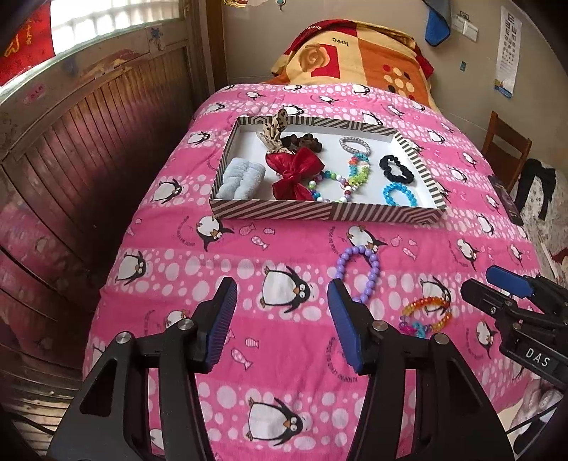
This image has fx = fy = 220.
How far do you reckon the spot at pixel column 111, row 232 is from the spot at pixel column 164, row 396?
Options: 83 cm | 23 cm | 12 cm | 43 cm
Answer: 43 cm
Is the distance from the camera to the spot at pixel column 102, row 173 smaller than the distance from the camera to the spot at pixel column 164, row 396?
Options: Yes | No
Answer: No
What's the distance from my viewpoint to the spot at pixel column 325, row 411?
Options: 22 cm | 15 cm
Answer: 15 cm
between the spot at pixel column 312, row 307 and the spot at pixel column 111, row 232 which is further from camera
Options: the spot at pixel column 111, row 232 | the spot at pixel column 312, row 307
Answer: the spot at pixel column 111, row 232
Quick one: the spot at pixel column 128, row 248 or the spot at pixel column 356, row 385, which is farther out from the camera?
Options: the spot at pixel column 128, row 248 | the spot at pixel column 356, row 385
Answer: the spot at pixel column 128, row 248
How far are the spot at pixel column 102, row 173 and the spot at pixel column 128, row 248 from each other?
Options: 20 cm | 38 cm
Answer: 20 cm
